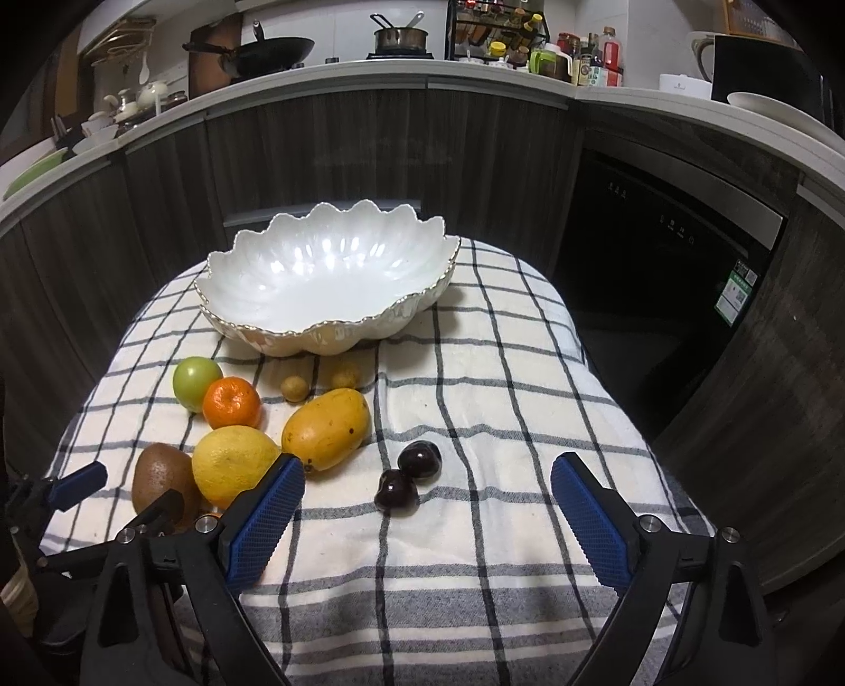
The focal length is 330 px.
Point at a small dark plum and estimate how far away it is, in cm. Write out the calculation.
Position in the image: (421, 460)
Endpoints: (398, 459), (441, 459)
Size in pixels = 441 - 398 = 43 px
True size ≈ 2.8 cm
Depth = focal length · true size / size in pixels = 330 · 2.8 / 43 = 21.5 cm
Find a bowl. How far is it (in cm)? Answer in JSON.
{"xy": [321, 282], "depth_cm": 38.5}
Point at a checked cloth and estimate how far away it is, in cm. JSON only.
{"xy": [479, 587], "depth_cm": 15.9}
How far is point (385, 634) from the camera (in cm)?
13.5
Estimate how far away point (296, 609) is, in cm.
13.9
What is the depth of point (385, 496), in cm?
18.4
